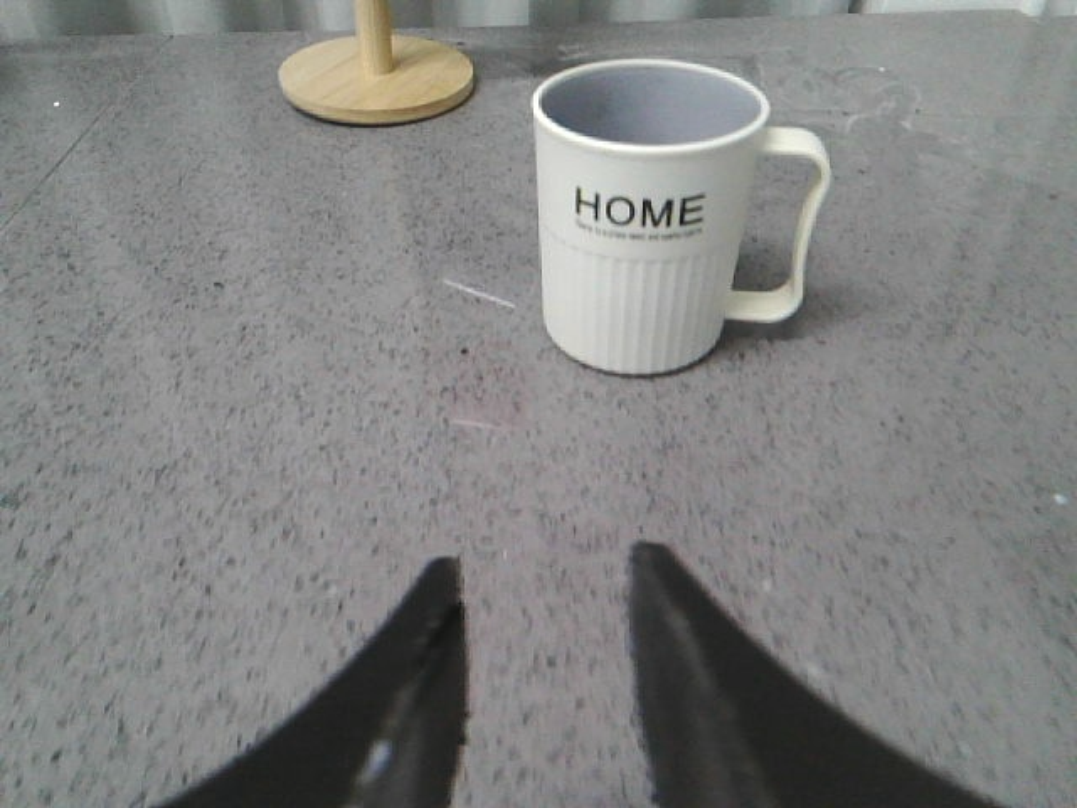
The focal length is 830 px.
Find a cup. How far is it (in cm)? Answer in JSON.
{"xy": [618, 217], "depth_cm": 28.3}
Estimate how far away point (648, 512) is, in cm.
27.5
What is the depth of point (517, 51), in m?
0.613
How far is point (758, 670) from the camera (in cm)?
8.0
